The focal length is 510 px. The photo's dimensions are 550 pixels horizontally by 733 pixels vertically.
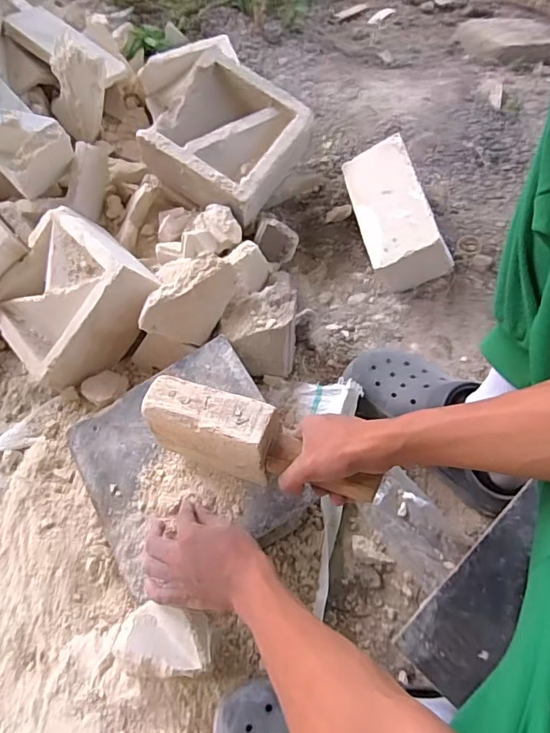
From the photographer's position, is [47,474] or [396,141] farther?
[396,141]

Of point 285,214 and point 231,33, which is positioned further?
point 231,33

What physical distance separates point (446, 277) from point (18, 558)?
2.294 ft

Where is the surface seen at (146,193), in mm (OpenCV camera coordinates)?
(-205, -275, 816)

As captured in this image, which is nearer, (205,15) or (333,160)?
(333,160)

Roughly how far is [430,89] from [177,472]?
2.859 feet

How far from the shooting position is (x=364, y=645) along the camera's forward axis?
58.9cm

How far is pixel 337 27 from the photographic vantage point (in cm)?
134.0

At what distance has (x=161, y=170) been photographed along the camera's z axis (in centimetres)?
81.1

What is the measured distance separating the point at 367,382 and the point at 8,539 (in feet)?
1.59

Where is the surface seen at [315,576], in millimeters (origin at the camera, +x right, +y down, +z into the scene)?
(47, 247, 603)

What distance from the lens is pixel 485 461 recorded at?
0.41m

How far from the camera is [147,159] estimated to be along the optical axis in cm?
81.7

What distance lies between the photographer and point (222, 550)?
19.39 inches

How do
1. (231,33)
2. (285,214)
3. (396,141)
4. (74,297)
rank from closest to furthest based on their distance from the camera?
(74,297) < (396,141) < (285,214) < (231,33)

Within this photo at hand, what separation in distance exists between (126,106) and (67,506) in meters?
0.74

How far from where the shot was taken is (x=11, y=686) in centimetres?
54.9

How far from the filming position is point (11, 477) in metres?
0.66

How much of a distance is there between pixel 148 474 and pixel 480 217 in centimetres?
64.6

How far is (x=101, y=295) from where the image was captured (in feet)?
2.15

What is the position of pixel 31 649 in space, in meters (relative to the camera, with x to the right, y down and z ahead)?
(-0.268, 0.312, 0.562)

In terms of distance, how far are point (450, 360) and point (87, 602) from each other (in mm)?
561

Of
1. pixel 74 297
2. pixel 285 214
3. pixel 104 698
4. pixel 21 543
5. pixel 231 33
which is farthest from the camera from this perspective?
pixel 231 33
